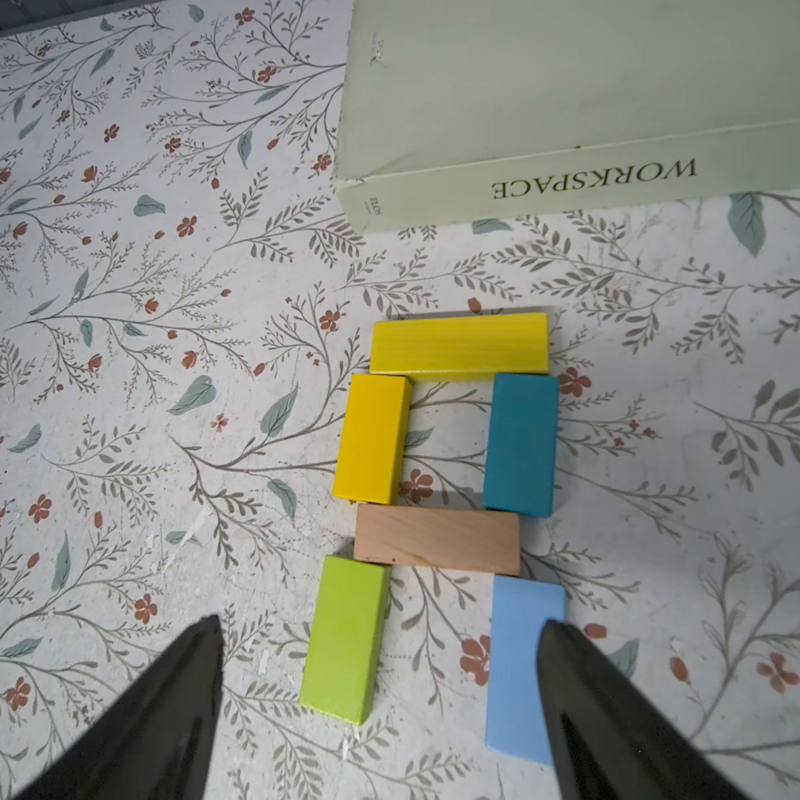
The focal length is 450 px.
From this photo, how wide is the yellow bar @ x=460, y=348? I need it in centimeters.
3.1

